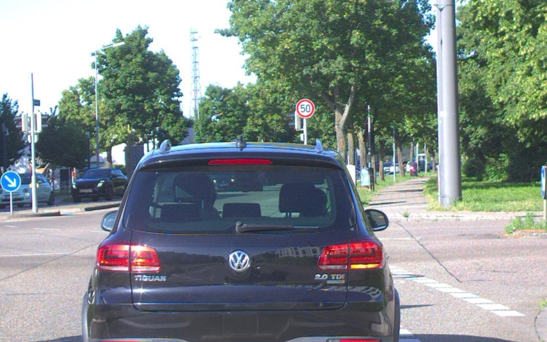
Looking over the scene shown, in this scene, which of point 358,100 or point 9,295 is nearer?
point 9,295

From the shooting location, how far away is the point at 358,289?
865 cm

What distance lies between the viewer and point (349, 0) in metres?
56.8

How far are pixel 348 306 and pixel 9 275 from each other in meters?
14.4

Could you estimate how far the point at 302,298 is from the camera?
8.58 metres

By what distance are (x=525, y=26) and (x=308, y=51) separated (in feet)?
54.2

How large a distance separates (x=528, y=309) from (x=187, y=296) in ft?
28.1

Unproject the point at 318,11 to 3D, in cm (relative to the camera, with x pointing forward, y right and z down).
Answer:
(5922, 165, -584)

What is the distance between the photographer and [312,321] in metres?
8.41

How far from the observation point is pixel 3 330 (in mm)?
14894

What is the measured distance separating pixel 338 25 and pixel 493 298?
1629 inches

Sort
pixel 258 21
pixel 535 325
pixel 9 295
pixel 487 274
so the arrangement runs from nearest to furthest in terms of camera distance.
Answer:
pixel 535 325, pixel 9 295, pixel 487 274, pixel 258 21

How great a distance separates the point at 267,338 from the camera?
866 centimetres

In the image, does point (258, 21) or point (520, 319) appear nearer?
point (520, 319)

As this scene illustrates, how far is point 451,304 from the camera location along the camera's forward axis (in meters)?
17.2

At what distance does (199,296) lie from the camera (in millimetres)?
8566

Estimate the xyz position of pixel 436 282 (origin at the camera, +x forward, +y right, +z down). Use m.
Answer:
(19.87, 2.02, 1.37)

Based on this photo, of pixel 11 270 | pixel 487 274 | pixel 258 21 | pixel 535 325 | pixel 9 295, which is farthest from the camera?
pixel 258 21

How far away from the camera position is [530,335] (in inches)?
558

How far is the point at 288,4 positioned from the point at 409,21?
4599mm

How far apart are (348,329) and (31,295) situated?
1086 cm

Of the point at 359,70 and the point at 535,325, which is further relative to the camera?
the point at 359,70

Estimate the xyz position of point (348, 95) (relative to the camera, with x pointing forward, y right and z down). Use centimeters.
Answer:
(6107, 283, -284)
